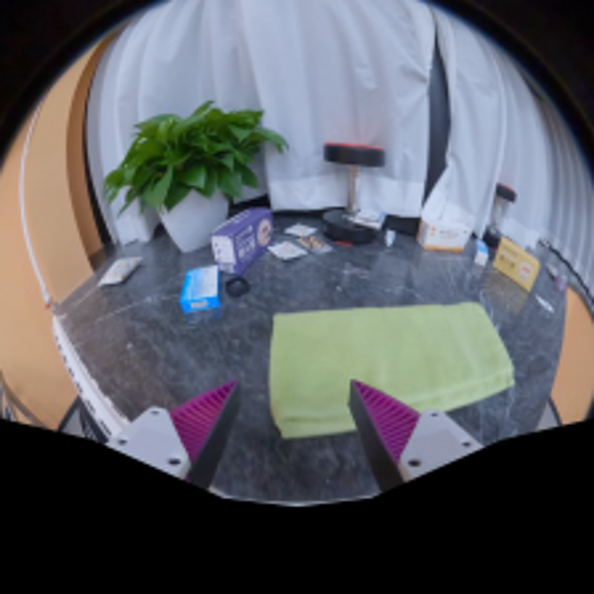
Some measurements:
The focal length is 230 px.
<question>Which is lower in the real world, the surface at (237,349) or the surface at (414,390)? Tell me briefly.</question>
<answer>Of the surface at (237,349) and the surface at (414,390), the surface at (237,349) is lower.</answer>
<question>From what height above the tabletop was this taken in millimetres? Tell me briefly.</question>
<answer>The camera is 269 mm above the tabletop.</answer>
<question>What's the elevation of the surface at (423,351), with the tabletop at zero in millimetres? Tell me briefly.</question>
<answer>The surface at (423,351) is 26 mm above the tabletop.</answer>
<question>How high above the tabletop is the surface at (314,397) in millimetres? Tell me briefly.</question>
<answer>Relative to the tabletop, the height of the surface at (314,397) is 30 mm.</answer>
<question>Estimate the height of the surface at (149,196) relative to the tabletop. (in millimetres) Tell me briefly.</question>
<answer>Relative to the tabletop, the height of the surface at (149,196) is 205 mm.</answer>
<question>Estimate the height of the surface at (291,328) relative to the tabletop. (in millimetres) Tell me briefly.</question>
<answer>Measured up from the tabletop, the surface at (291,328) is at 31 mm.</answer>
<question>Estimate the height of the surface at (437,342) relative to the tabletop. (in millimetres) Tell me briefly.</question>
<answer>Relative to the tabletop, the height of the surface at (437,342) is 26 mm.</answer>
